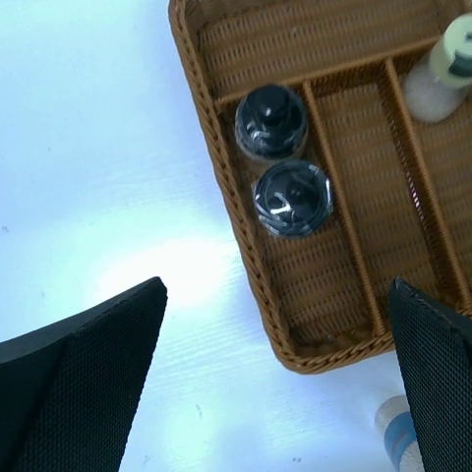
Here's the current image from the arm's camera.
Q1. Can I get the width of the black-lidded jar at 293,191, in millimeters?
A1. 59

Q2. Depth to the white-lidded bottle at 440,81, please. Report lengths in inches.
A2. 13.4

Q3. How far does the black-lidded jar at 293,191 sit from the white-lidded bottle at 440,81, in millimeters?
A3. 172

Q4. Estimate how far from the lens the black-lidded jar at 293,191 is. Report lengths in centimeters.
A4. 30.0

